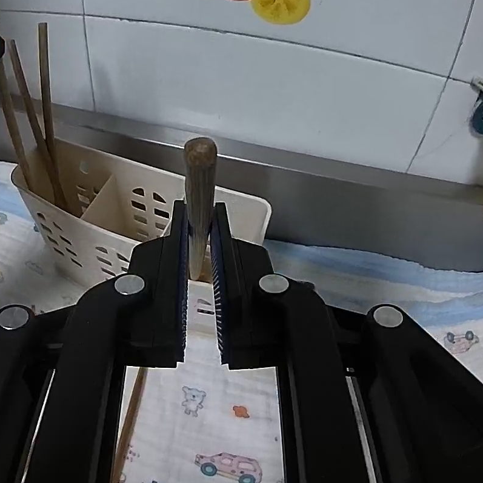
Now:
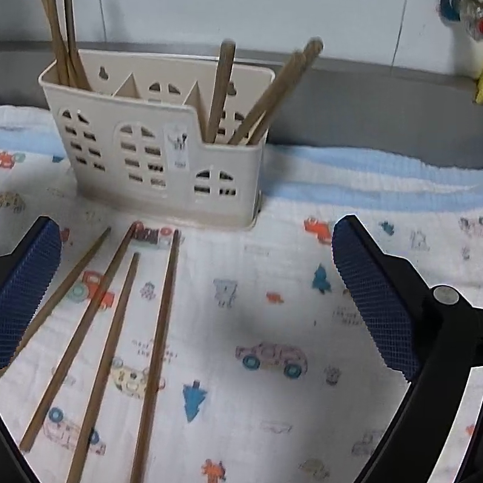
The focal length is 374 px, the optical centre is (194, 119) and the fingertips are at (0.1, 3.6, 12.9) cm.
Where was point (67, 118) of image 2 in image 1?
[42, 218]
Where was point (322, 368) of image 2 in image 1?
[275, 481]
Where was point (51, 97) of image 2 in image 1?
[25, 196]
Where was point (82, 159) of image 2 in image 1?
[59, 251]
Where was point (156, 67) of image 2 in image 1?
[140, 174]
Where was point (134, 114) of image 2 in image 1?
[109, 241]
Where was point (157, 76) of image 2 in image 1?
[141, 182]
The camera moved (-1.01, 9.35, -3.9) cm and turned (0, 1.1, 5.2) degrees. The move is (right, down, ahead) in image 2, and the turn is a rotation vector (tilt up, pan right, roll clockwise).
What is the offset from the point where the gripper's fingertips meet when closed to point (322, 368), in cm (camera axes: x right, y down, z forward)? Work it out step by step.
Match in image 1: (275, 481)
Lens distortion: too large to triangulate
Estimated depth ≈ 22.8 cm
Right of the camera ≈ 9.9 cm
Down from the camera ≈ 19.2 cm
Offset = (right, down, depth) − fingertips = (9.9, 19.2, 22.8) − (0.1, 3.6, 12.9) = (9.8, 15.6, 9.9) cm
Between the fingers? no
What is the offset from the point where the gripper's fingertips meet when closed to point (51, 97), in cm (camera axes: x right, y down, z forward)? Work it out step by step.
Match in image 1: (25, 196)
Lens distortion: too large to triangulate
Estimated depth ≈ 30.9 cm
Right of the camera ≈ -12.4 cm
Down from the camera ≈ -1.9 cm
Offset = (right, down, depth) − fingertips = (-12.4, -1.9, 30.9) − (0.1, 3.6, 12.9) = (-12.5, -5.5, 18.0) cm
Between the fingers? no
